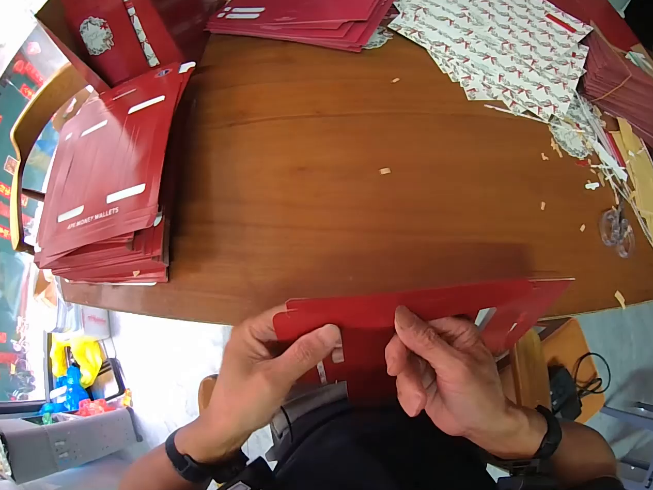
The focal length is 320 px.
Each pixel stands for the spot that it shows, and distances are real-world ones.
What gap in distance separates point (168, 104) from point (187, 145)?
0.200 ft

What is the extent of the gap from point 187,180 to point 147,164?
2.61 inches

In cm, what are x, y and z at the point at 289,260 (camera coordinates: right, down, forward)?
(-3.7, 1.5, 31.5)

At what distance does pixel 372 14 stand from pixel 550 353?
0.701 meters

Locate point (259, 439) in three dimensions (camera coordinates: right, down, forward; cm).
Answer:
(-24.5, 67.3, 93.8)

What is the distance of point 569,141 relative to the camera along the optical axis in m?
0.312

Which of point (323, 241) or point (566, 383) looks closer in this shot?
point (323, 241)

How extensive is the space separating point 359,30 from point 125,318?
53.44 inches

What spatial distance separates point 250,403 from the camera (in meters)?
0.208

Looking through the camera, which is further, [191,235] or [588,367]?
[588,367]

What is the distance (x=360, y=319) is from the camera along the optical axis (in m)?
0.249

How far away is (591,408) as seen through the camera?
44.4cm

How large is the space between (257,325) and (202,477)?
0.176m

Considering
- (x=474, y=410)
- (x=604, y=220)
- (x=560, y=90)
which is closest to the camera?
(x=474, y=410)

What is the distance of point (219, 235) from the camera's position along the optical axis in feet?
1.084

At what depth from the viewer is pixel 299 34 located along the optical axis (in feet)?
1.195

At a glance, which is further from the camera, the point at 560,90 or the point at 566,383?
the point at 566,383

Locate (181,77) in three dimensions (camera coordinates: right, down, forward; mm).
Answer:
(-192, -214, 338)

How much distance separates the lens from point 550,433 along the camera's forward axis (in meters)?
0.202

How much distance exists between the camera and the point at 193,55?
40.7cm

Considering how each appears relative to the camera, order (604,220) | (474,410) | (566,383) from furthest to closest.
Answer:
(566,383), (604,220), (474,410)

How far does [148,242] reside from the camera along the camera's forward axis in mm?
285

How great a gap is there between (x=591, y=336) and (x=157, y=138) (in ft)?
4.518
